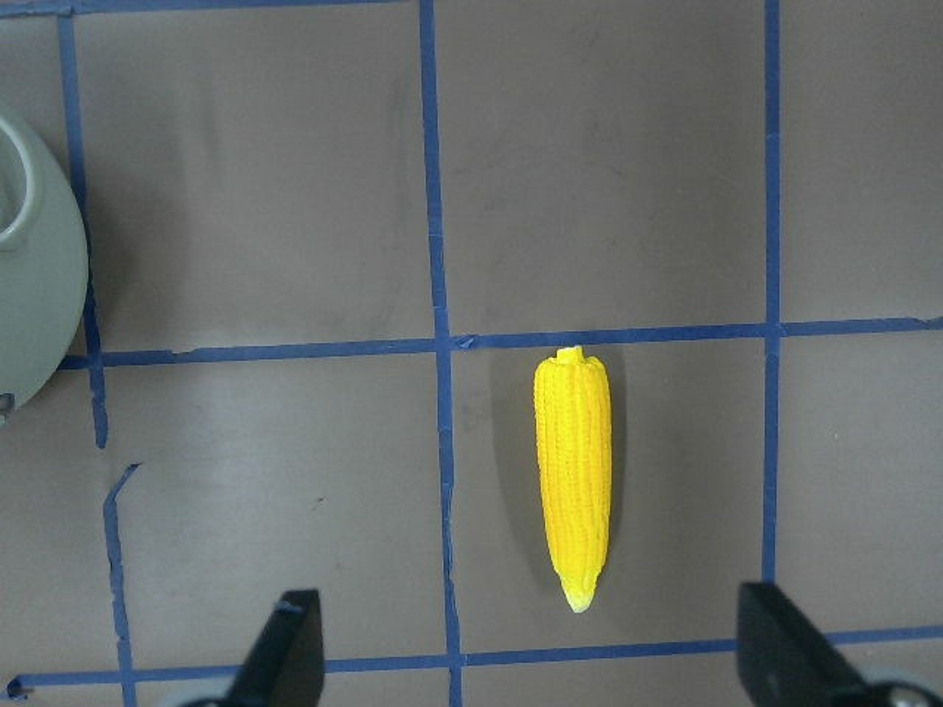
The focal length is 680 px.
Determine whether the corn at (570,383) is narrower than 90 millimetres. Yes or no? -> Yes
